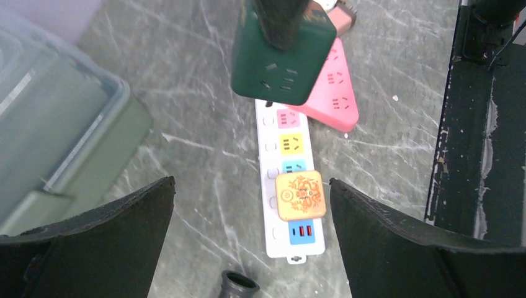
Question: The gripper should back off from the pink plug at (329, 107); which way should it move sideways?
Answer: left

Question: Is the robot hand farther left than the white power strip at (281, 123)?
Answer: yes

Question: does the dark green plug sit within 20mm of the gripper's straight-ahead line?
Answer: no

